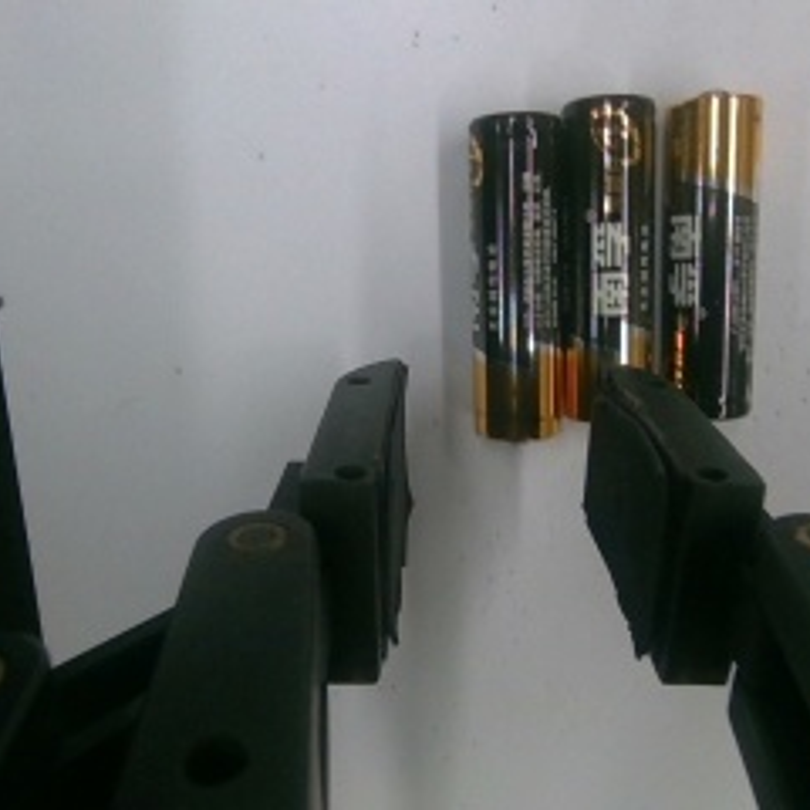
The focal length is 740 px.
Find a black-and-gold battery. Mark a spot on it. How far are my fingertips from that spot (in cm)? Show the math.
Where the fingertips would meet: at (498, 447), depth ≈ 11.2 cm
Black-and-gold battery: at (609, 123), depth ≈ 10.6 cm
Ahead = object depth - fingertip depth = 10.6 - 11.2 = -0.6 cm
Right of the fingertips ≈ 1.5 cm
Down from the fingertips ≈ -4.7 cm
Straight-line distance = sqrt(ahead^2 + right^2 + down^2) = sqrt((-0.6)^2 + 1.5^2 + (-4.7)^2) = 5.0 cm
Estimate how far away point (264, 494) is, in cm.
12.7
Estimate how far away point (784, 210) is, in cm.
12.3
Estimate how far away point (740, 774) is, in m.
0.144
